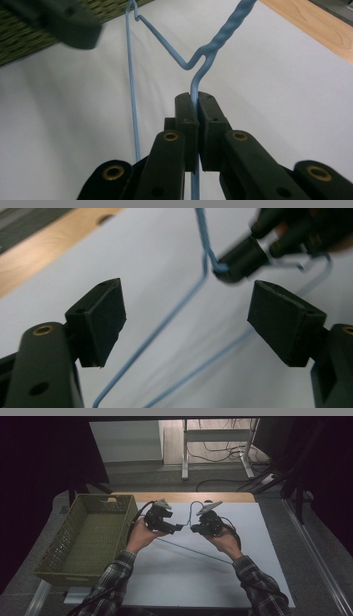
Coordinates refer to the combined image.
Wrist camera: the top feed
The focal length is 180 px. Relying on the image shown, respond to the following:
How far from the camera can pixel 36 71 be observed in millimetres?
267

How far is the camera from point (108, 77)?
257mm

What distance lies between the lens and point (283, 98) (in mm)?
232

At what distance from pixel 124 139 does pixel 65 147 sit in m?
0.071

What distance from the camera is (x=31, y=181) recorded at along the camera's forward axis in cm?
20.0

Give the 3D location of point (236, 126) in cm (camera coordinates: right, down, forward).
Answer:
(7.3, 3.2, 21.9)

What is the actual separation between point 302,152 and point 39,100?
336 millimetres

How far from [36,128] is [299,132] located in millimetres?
322

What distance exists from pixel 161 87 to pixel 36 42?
206 millimetres

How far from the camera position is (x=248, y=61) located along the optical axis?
0.852 feet

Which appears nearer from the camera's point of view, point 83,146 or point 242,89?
point 83,146

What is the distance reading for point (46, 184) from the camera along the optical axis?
0.650 feet

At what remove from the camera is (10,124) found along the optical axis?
0.757ft

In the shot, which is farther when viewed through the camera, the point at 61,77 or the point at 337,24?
the point at 337,24

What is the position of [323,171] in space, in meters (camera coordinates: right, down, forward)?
(0.045, 0.022, 0.055)

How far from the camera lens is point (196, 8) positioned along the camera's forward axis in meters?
0.314

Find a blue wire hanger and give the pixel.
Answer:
(202,71)

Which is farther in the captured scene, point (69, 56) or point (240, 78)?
point (69, 56)
